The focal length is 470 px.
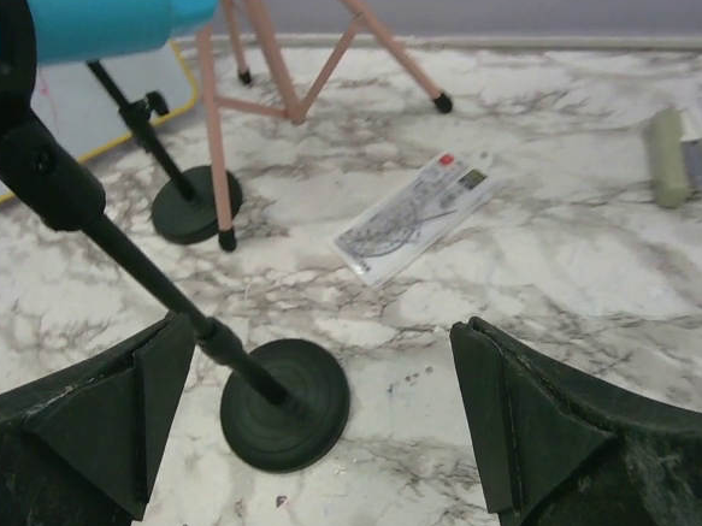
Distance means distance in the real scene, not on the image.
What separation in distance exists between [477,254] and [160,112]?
0.330 meters

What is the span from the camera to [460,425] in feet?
1.188

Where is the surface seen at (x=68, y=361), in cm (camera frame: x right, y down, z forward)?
(-29.3, 10.2, 47.8)

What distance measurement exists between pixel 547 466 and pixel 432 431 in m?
0.297

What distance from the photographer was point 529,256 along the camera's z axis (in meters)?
0.428

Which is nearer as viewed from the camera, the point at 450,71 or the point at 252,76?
the point at 450,71

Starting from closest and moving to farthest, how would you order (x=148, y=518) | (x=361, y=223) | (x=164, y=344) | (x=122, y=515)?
(x=122, y=515), (x=164, y=344), (x=148, y=518), (x=361, y=223)

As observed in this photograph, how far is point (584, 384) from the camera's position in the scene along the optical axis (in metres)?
0.089

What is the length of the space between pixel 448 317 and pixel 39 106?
23.01 inches

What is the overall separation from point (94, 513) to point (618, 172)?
1.629 ft

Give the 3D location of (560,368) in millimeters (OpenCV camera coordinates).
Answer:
(44, 22, 98)

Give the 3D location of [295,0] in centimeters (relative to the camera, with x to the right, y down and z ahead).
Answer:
(-8.1, -38.6, 68.9)

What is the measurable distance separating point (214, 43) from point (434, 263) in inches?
22.32

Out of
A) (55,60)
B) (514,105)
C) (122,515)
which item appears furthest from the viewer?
(514,105)

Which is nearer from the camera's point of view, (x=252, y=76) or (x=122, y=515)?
(x=122, y=515)

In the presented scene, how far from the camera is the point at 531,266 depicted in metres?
0.422

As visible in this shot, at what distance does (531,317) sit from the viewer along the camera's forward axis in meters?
0.396

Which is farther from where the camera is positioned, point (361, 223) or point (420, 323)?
point (361, 223)

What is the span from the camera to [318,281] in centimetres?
46.4

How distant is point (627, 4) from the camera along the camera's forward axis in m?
0.541

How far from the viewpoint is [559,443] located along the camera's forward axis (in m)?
0.079

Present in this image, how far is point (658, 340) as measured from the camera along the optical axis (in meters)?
0.364

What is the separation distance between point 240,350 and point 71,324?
30.6 cm
